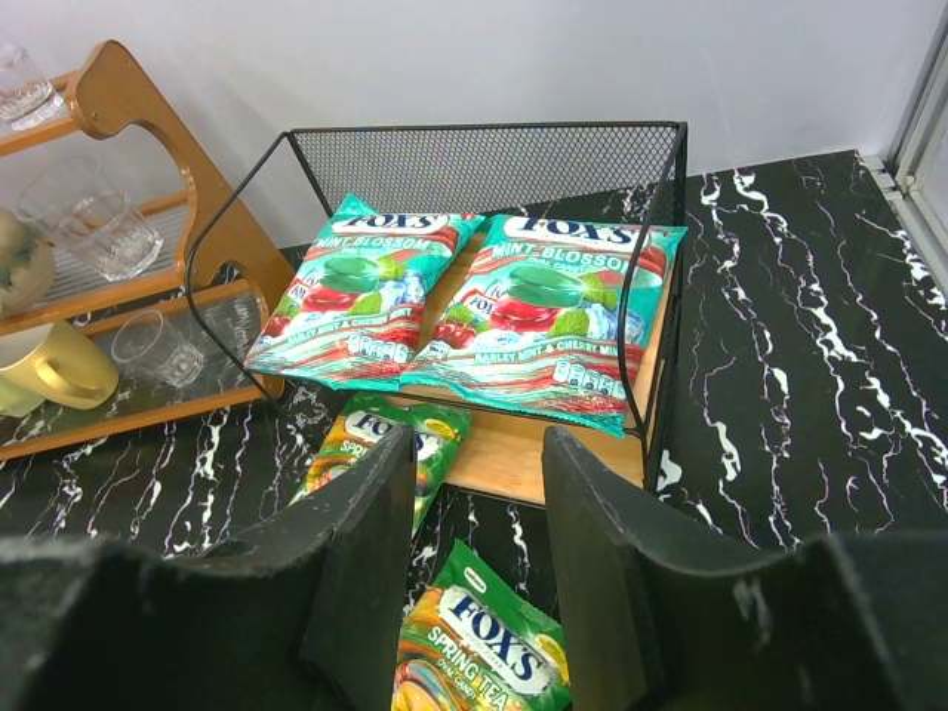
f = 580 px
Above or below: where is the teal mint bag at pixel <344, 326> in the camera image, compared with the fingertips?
above
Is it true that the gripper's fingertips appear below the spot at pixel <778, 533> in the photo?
no
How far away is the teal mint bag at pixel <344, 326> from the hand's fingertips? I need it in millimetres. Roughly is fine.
240 mm
